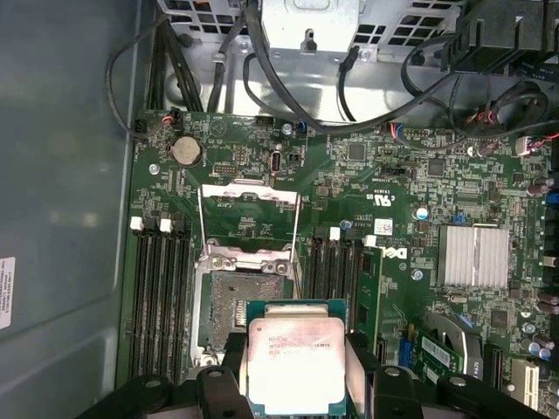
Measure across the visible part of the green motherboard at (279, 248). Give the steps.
Actual span ≈ 29.9 cm
Edge pixels: (127, 249), (542, 247)
Span in the image = √((542 - 127)² + (249 - 247)²) = 415 px
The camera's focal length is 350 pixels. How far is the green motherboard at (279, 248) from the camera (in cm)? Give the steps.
Distance from the camera = focal length × actual span / span in the image = 350 × 29.9 / 415 = 25.2 cm
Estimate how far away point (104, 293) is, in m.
0.23
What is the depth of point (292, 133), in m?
0.25
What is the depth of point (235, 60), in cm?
26.8
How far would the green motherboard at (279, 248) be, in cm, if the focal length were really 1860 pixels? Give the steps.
Distance from the camera = focal length × actual span / span in the image = 1860 × 29.9 / 415 = 134.0 cm
